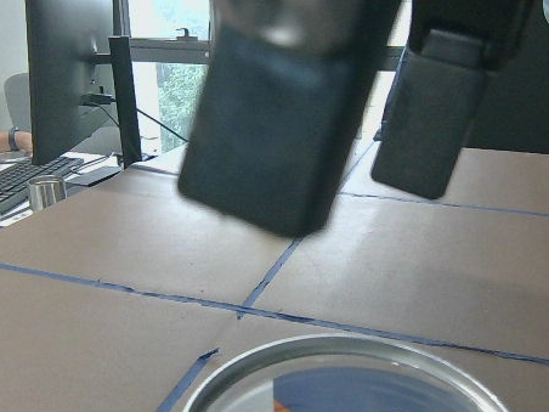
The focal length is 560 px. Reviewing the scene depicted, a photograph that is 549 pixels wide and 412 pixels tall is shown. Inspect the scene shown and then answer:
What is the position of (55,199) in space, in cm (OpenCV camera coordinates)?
(-36.3, -1.1, 95.9)

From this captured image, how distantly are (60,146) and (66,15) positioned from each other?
238 mm

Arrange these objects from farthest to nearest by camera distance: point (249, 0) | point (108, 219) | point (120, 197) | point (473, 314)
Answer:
point (120, 197), point (108, 219), point (473, 314), point (249, 0)

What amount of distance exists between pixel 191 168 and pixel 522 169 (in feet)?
3.495

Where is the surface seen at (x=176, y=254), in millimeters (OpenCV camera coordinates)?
(-124, 61, 727)

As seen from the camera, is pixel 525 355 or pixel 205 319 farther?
pixel 205 319

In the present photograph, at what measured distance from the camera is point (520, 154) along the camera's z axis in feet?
3.870

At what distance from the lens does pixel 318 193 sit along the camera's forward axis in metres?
0.131

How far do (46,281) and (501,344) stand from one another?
1.620 ft

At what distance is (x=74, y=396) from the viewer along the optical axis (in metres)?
0.471

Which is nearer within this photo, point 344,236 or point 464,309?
point 464,309

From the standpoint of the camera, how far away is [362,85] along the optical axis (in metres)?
0.125

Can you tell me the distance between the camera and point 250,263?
27.57 inches

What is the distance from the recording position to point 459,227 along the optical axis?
80.0cm

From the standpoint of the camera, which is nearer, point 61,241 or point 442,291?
point 442,291

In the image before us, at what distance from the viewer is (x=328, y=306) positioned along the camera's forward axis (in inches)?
23.45

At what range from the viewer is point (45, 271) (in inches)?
27.05

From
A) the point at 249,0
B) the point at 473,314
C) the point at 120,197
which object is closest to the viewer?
the point at 249,0

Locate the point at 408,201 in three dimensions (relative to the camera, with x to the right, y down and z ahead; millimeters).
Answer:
(219, -8, 911)

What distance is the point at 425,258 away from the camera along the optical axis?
70.5cm

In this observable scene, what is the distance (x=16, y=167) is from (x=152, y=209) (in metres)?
0.622

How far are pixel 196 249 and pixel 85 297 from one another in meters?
0.158

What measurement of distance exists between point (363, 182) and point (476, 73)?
832 millimetres
